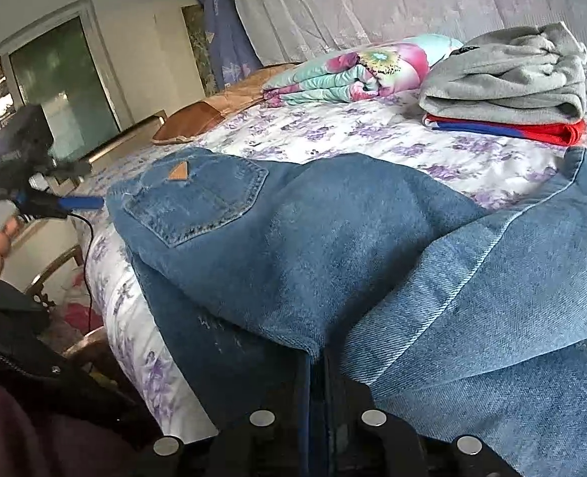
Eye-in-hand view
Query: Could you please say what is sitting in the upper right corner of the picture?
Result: It is a folded grey garment resting on some red and blue fabric.
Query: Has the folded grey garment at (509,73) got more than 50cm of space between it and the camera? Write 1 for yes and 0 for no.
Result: 0
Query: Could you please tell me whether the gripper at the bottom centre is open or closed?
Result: Closed, or nearly closed.
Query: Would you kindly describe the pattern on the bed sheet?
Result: The sheet is white with a purple floral print.
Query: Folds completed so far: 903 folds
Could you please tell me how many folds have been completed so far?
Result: So far, 903 folds have been completed.
